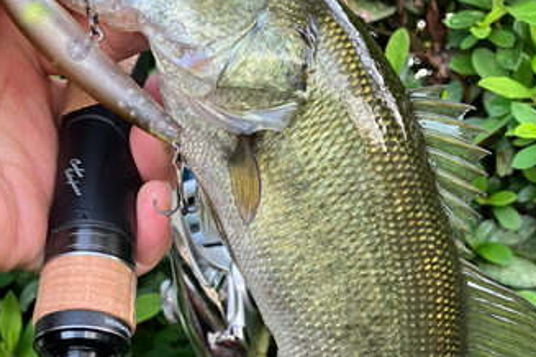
From the viewpoint of this photo, the cork rod grip near x=87, y=287 is 8.9 in away.
Measured from the camera, the point at x=87, y=146 is 9.8 in away.
In camera coordinates, the point at x=305, y=277 has a depth of 9.4 in.
From the point at x=305, y=277 to the cork rod grip near x=87, y=287 it is 2.5 in.
In this image, the depth of the point at x=141, y=18 is roughly 8.9 in.
